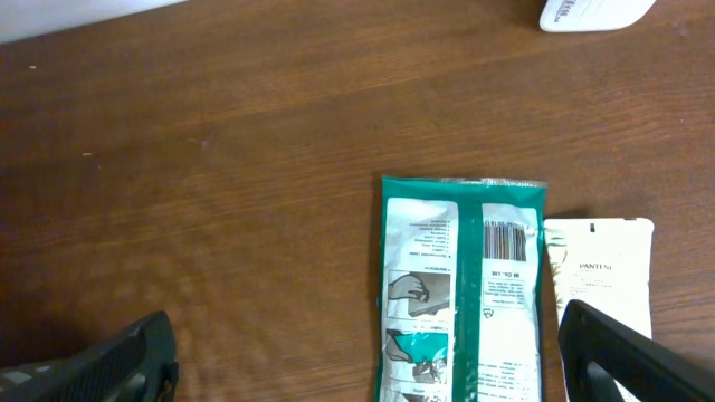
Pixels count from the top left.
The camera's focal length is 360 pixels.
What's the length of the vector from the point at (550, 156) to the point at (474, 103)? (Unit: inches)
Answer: Approximately 3 inches
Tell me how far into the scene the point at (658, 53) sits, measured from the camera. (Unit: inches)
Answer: Approximately 13 inches
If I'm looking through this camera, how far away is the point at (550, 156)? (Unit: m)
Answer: Approximately 0.33 metres
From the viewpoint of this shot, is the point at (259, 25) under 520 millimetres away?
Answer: Yes
